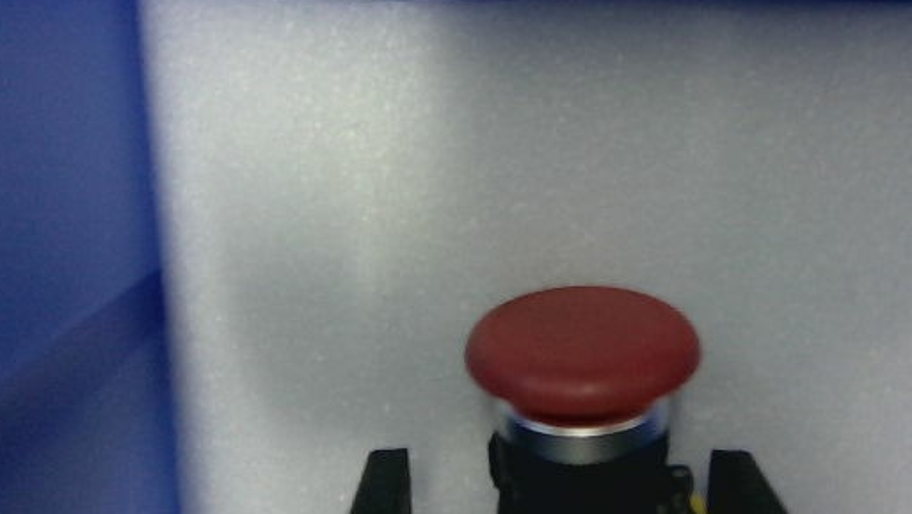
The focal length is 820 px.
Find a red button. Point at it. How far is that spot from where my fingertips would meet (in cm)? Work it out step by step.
Where the fingertips would meet: pixel (568, 491), depth ≈ 16.0 cm
Red button: pixel (573, 353), depth ≈ 13.2 cm
Ahead = object depth - fingertip depth = 13.2 - 16.0 = -2.8 cm
Right of the fingertips ≈ -0.1 cm
Down from the fingertips ≈ -3.2 cm
Total distance = sqrt(ahead^2 + right^2 + down^2) = sqrt((-2.8)^2 + (-0.1)^2 + (-3.2)^2) = 4.3 cm
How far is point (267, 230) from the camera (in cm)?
15.2
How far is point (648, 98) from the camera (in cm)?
14.8
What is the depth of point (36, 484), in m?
0.122
